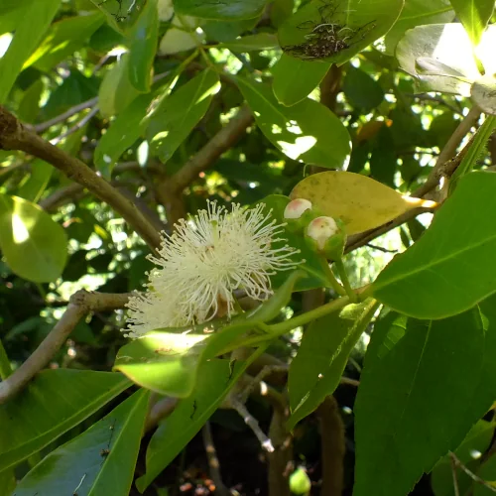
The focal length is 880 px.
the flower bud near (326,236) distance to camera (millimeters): 259
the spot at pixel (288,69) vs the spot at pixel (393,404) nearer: spot at pixel (393,404)
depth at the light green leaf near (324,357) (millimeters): 294
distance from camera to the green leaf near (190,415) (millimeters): 266
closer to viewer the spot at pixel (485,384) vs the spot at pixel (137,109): spot at pixel (485,384)
